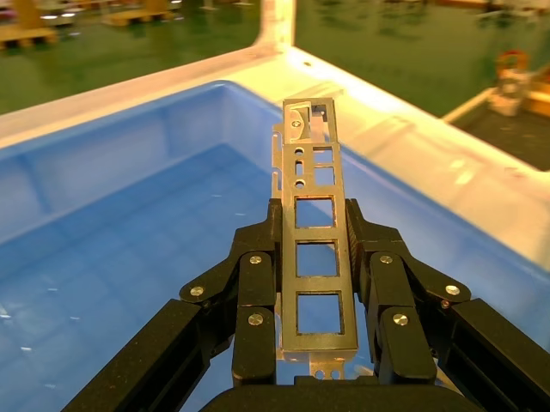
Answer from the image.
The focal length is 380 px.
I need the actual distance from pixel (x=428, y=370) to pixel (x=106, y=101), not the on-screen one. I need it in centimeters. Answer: 47.5 cm
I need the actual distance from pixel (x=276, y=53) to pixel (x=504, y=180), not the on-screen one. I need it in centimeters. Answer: 40.4 cm
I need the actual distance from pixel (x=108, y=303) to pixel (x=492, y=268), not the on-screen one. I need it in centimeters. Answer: 28.7 cm
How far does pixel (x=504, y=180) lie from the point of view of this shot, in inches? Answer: 18.0 in
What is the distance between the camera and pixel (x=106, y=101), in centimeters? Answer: 45.8 cm
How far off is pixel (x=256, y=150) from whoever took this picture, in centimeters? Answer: 40.9 cm
